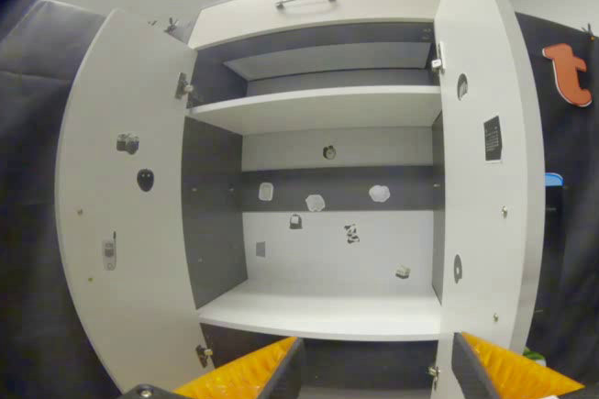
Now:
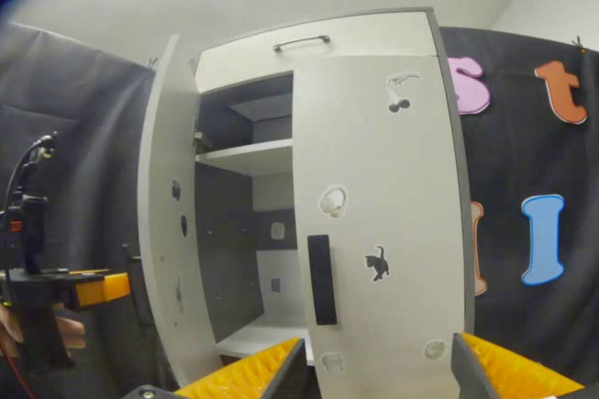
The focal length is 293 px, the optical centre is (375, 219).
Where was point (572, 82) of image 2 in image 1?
[580, 65]
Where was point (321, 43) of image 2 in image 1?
[326, 1]
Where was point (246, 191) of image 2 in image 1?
[235, 149]
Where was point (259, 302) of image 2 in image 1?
[242, 267]
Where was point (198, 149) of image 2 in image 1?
[188, 103]
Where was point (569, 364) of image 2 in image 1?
[555, 351]
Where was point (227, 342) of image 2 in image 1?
[207, 309]
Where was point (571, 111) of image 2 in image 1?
[576, 93]
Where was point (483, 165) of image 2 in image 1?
hidden
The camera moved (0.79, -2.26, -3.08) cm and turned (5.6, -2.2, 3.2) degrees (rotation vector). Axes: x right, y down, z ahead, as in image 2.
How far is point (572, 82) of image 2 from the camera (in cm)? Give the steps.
Match in image 1: (580, 65)
Lens distortion: too large to triangulate
Depth: about 78.5 cm
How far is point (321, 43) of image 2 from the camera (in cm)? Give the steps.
Match in image 1: (326, 1)
Lens distortion: too large to triangulate
Depth: about 48.9 cm
